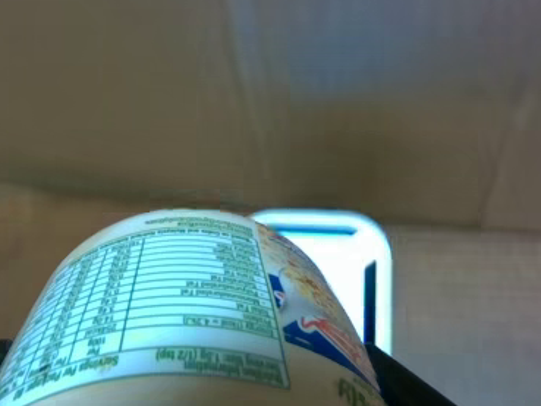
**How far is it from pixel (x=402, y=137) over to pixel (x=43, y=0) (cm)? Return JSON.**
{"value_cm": 22}

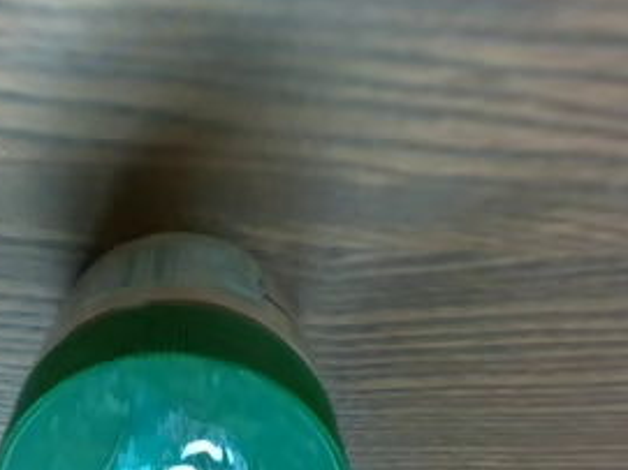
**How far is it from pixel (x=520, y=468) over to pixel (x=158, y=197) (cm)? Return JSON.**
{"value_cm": 13}

